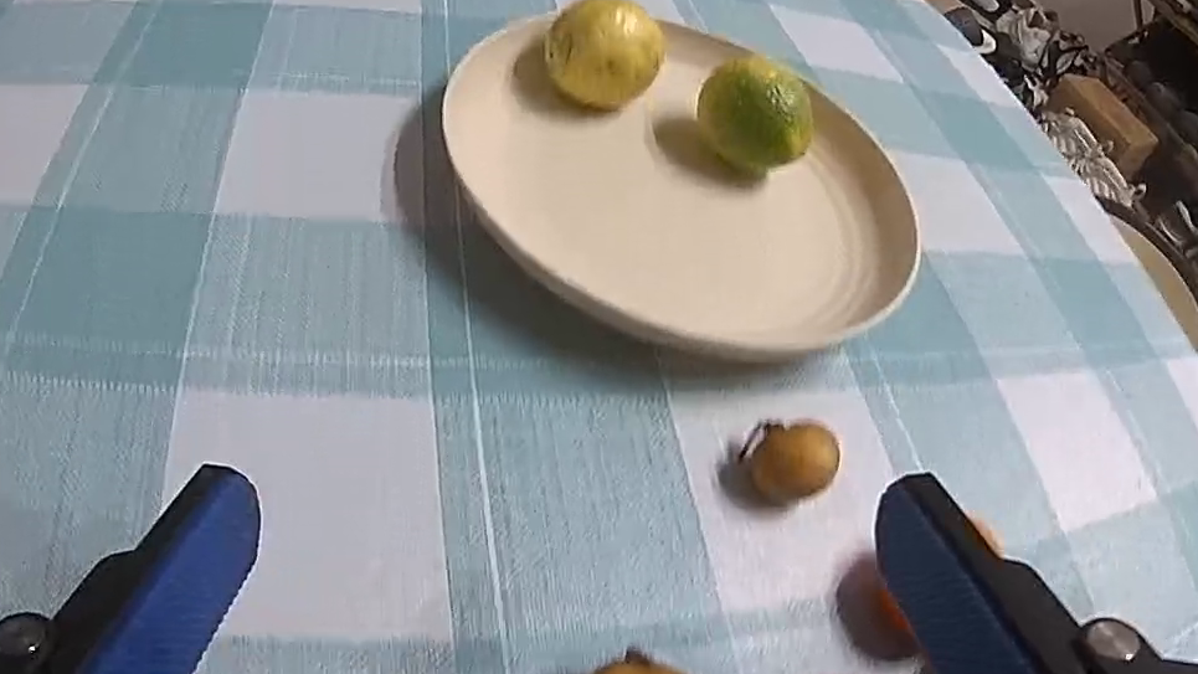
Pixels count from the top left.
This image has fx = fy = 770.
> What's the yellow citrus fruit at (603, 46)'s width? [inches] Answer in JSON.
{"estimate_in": 1.9}
